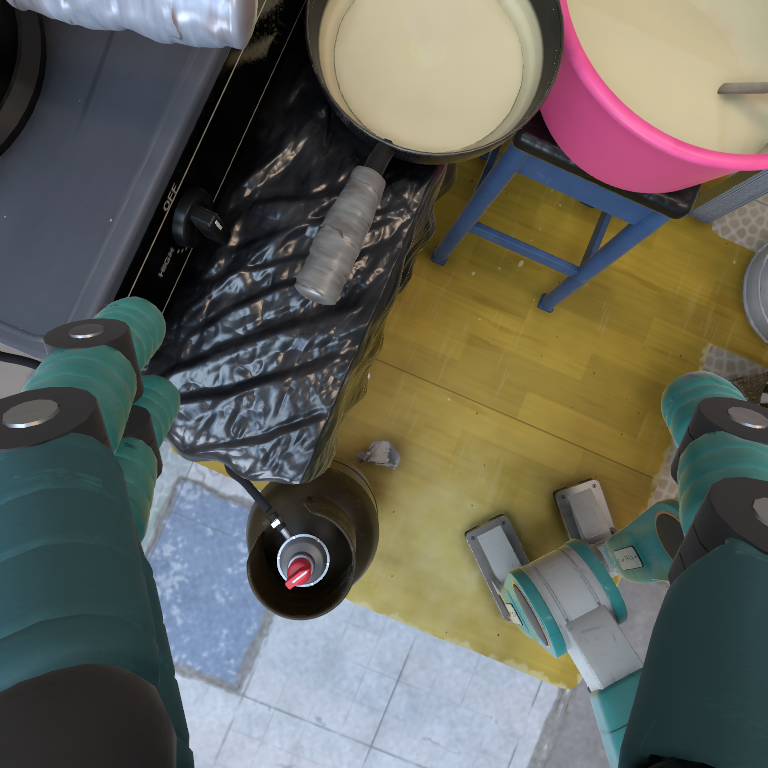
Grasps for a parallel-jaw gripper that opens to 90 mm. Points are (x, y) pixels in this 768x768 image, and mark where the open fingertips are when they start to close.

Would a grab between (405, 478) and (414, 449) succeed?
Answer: No

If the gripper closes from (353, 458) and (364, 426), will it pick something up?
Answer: No

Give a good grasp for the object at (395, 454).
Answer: [[375, 469], [384, 435]]

